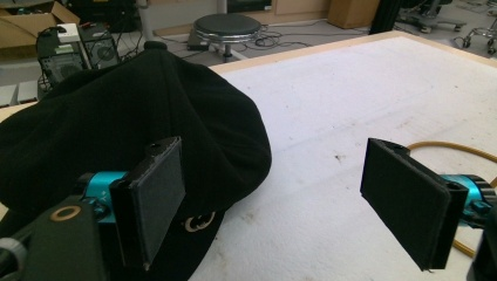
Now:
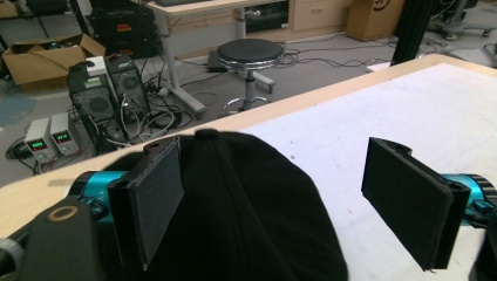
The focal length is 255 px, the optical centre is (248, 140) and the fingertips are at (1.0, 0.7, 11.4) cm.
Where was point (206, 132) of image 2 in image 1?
[155, 44]
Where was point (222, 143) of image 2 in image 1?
[169, 55]
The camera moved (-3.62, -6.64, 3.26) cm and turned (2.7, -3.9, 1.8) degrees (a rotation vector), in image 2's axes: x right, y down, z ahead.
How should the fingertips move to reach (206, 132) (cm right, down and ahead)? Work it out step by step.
Same point in image 1: (155, 44)
Lens distortion: small
With the camera's turn undone = (155, 44) rotated by (-2.7, 3.9, -1.8) degrees = (173, 62)
Parallax in y = 62 - 132 = -70 px
Pixels from centre = 62 - 140 = -78 px
Depth = (focal length * move down - pixels from centre * move ahead) / parallax = (255 * (-6.64) - (-78) * 3.26) / (-70) = (-1693.2 - (-254.28)) / (-70) = -1438.92 / (-70) = 20.6 cm
Right of the camera = (x - centre x) * depth / focal length = (206 - 248) * 20.6 / 255 = -3.4 cm
Down from the camera = (y - centre y) * depth / focal length = (132 - 140) * 20.6 / 255 = -0.6 cm
From the fingertips = (right, down, depth) - fingertips = (-3.4, -0.6, 20.6) - (1.0, 0.7, 11.4) = (-4.4, -1.3, 9.2) cm
Between the fingers? no
